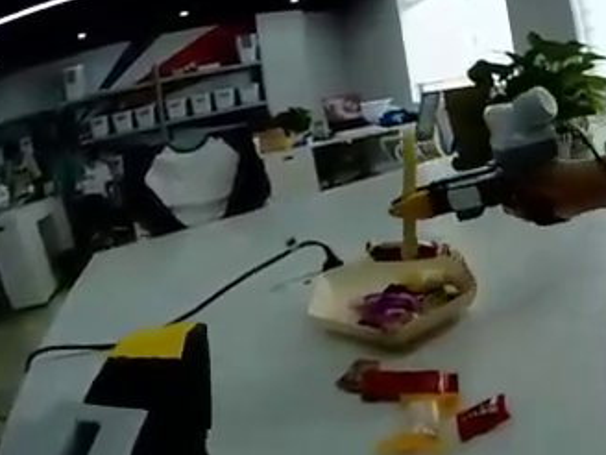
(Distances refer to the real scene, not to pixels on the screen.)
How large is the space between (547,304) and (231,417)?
0.350 m

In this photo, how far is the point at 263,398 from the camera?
360 millimetres

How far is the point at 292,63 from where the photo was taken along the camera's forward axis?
16.062 ft

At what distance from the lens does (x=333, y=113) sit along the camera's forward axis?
3.364 m

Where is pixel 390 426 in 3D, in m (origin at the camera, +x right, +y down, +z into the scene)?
(0.059, 0.165, 0.284)

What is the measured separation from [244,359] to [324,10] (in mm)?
5505

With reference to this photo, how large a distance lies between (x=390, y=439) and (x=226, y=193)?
3.379 feet

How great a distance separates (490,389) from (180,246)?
0.819 m

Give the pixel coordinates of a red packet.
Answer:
(407, 383)

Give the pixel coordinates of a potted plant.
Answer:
(551, 69)

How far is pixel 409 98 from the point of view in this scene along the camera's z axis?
4.136 metres

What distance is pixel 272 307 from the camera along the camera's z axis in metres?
0.547

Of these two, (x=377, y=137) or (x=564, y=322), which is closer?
(x=564, y=322)

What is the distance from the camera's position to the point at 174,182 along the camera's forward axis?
3.873ft

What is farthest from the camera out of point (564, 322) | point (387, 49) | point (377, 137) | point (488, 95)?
point (387, 49)

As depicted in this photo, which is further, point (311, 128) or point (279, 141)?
point (311, 128)

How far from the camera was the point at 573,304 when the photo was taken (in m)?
0.340

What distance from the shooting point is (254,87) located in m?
4.855

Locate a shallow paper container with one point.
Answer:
(436,302)

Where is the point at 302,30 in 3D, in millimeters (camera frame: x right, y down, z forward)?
(-121, -2639, 4825)
